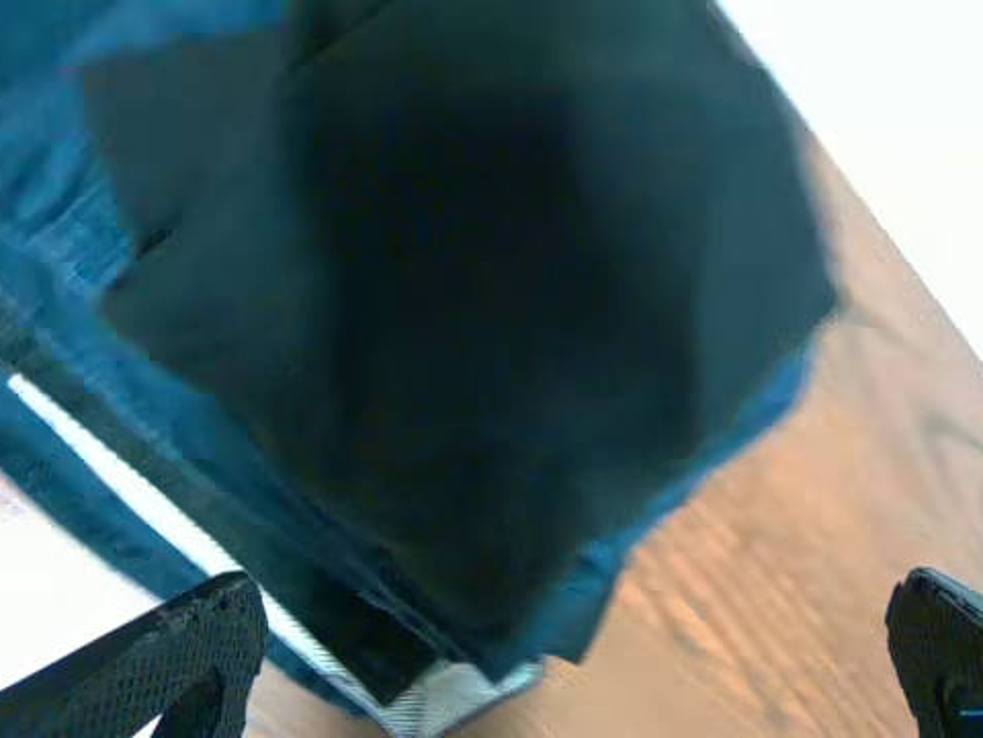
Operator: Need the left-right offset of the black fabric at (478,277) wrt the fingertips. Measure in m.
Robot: Left: 0.027 meters.
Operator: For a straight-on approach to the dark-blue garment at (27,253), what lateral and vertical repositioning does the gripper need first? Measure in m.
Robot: Left: 0.129 meters and up: 0.029 meters.
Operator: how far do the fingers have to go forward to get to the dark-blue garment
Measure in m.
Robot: About 0.079 meters.
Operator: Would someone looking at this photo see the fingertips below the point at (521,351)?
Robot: Yes.
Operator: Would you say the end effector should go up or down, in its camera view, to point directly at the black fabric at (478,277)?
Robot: Up.
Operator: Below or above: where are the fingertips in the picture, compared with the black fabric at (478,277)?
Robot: Below.
